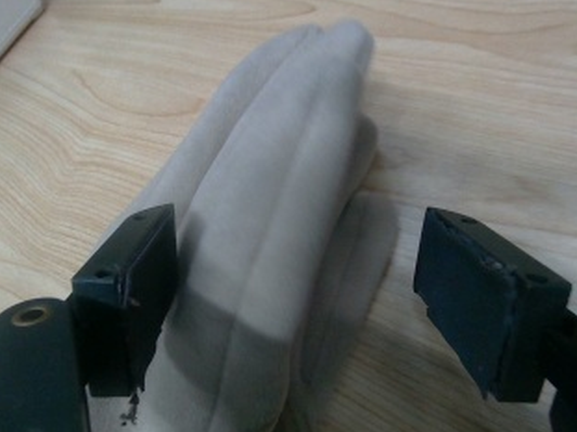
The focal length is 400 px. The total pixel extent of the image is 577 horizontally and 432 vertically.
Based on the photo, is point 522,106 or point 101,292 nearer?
point 101,292

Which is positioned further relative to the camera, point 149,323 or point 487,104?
point 487,104

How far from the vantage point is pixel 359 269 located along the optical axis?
0.103 metres

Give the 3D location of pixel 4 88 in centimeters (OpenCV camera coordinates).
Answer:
(-17.0, -7.7, 22.8)

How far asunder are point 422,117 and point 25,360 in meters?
0.131

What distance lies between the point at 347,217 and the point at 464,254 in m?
0.038

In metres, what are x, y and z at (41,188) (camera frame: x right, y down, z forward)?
(-0.116, -0.013, 0.180)

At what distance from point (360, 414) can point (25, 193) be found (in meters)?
0.174

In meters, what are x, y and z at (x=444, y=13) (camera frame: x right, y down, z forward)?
(0.059, -0.077, 0.159)

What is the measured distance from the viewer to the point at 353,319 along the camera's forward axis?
0.335 feet

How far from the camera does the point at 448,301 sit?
0.085 metres

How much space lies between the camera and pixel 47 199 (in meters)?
0.175

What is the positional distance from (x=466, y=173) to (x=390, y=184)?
0.022 metres

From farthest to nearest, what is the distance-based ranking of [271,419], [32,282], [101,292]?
[32,282] > [271,419] > [101,292]

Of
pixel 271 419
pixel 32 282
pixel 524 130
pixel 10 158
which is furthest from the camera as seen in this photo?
pixel 10 158

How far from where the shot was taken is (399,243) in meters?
0.111

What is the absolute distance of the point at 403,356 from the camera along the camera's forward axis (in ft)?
0.359

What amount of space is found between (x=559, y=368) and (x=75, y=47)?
26.1cm

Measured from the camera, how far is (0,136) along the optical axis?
8.17 inches

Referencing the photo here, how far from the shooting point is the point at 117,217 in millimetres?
155

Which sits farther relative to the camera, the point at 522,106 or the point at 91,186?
the point at 91,186

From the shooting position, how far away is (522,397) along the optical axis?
70 millimetres

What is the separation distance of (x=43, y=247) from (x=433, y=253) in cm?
15.3
